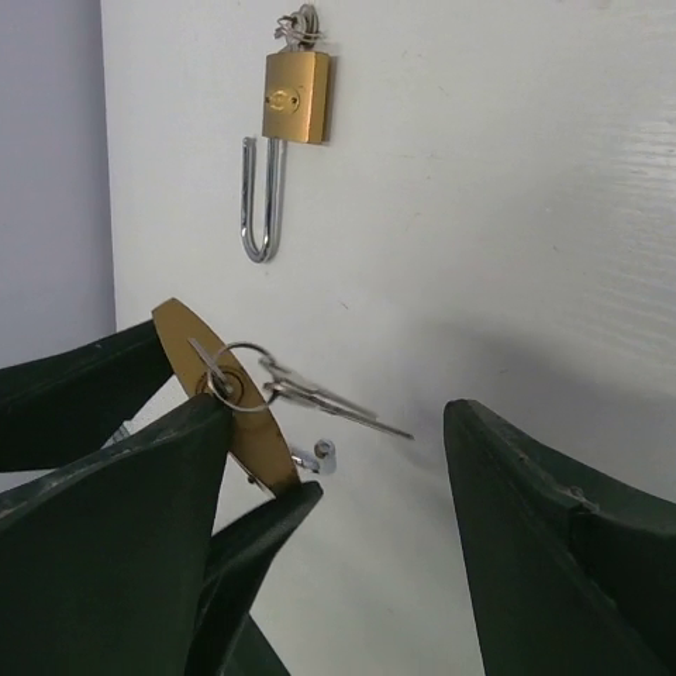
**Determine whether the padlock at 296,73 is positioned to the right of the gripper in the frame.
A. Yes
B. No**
B

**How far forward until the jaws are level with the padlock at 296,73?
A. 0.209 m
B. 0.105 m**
A

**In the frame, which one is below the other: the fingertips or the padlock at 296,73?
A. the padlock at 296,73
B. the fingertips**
B

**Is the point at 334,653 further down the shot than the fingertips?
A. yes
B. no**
A

